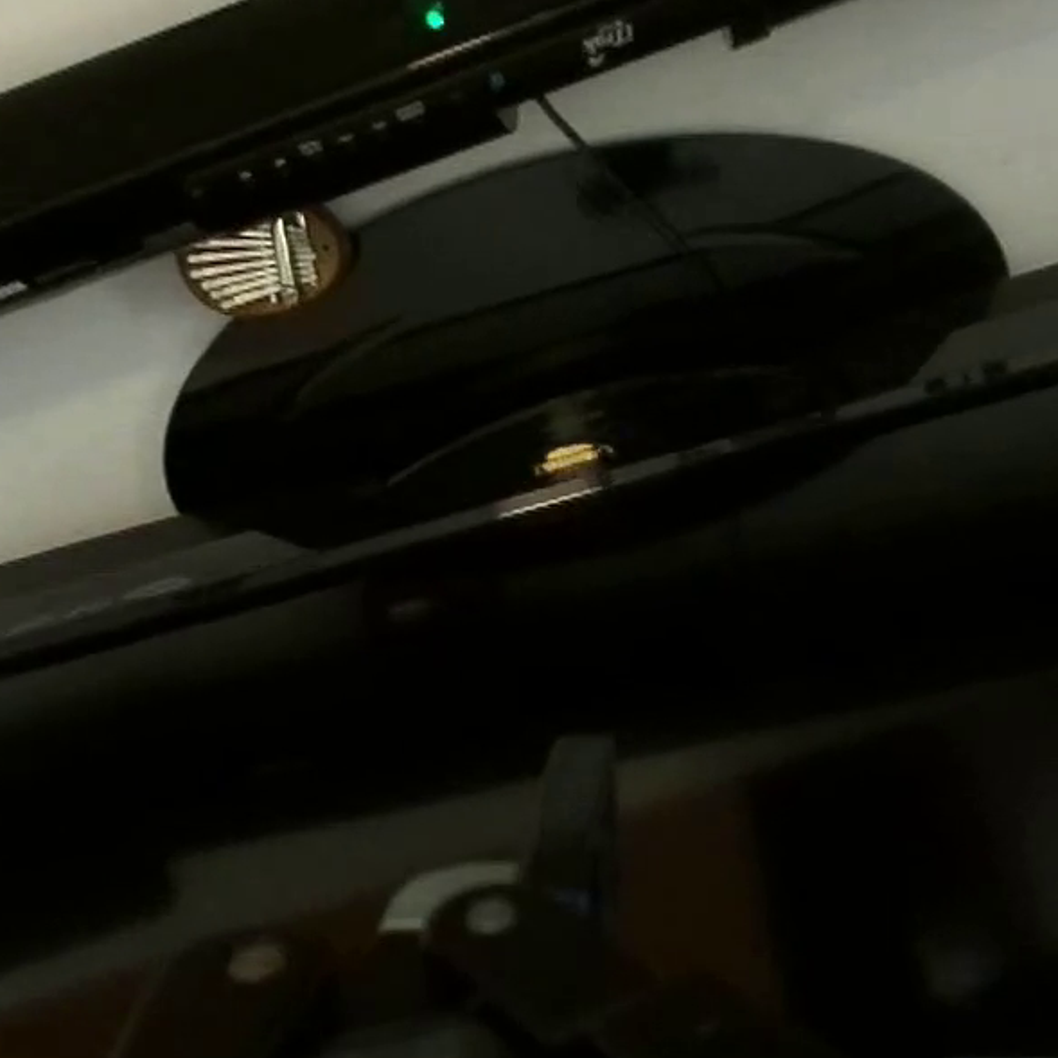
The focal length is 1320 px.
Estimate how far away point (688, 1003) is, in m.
0.096
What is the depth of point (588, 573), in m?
0.476
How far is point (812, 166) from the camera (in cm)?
58.0
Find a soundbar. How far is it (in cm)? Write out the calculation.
Location: (365, 69)
Edges: (168, 30), (242, 223)
Size in the image = √((242 − 168)² + (223 − 30)²) = 207 px
Actual size ≈ 7.9 cm
Distance from the camera = focal length × actual size / size in the image = 1320 × 7.9 / 207 = 50.4 cm
